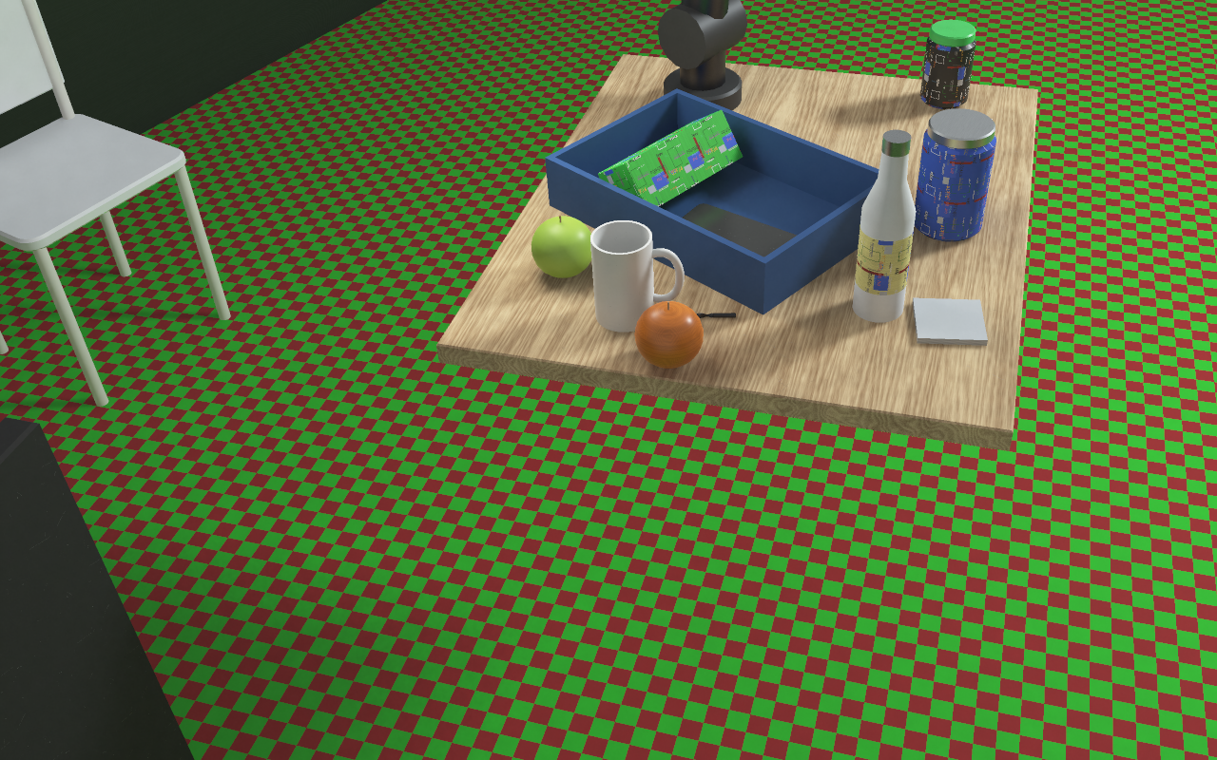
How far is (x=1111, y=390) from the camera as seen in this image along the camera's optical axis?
2724 millimetres

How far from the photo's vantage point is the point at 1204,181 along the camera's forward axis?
11.025 feet

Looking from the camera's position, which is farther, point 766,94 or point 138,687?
point 766,94

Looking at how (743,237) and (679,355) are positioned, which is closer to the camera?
(679,355)

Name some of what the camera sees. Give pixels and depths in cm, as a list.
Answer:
- tile (949,321): 144.9 cm
- bottle (885,236): 138.9 cm

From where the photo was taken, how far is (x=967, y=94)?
6.087 ft

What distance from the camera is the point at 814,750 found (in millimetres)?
2067

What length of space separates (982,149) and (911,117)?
1.177 feet

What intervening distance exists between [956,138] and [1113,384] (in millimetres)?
1460

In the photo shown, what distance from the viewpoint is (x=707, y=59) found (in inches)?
71.81

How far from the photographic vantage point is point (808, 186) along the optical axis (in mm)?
1683

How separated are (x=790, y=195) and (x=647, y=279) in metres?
0.346

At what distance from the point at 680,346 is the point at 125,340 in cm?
209.8

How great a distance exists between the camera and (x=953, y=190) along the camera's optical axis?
60.41 inches

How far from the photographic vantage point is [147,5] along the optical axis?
3.741m

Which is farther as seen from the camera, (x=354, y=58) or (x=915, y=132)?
(x=354, y=58)

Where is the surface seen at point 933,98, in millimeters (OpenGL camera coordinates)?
(486, 422, -1850)

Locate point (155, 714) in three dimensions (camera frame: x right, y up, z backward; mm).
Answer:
(-572, -423, -1560)
